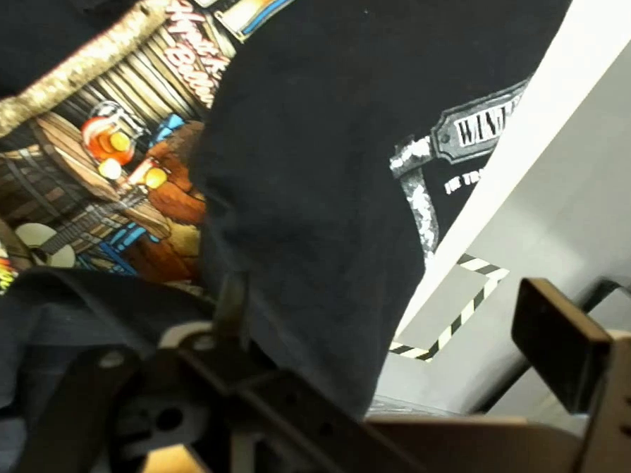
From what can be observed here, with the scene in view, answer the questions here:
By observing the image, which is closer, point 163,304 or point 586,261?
point 163,304

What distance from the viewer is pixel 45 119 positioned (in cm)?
24.3

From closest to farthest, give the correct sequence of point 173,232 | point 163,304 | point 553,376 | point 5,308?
point 553,376
point 5,308
point 163,304
point 173,232

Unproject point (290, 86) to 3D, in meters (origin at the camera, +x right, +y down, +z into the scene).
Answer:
(-0.012, -0.072, 0.250)

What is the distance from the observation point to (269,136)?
0.249 m

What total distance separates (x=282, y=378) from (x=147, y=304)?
0.537 feet

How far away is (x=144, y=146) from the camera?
27.1cm

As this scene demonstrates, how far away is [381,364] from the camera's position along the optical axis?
28.1 centimetres

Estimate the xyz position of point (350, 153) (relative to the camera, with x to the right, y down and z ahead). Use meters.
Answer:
(0.018, -0.042, 0.264)

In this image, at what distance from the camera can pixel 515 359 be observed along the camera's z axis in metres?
2.460

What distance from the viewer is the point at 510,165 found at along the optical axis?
0.369 meters

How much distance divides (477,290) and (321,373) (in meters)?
1.987

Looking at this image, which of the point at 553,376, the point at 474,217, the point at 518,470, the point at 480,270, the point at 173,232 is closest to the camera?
the point at 518,470

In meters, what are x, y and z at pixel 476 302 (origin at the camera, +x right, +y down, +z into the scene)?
(0.655, 0.272, 2.144)

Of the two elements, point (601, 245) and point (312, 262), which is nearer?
point (312, 262)

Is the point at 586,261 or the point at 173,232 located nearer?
the point at 173,232

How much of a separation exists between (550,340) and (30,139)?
23.0 centimetres

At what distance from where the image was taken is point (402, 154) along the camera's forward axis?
0.280 metres

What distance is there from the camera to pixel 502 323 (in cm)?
227.2

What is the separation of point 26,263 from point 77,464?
0.637ft

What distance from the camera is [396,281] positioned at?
0.284 m

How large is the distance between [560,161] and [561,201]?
0.182 metres

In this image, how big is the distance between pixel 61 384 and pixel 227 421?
33mm
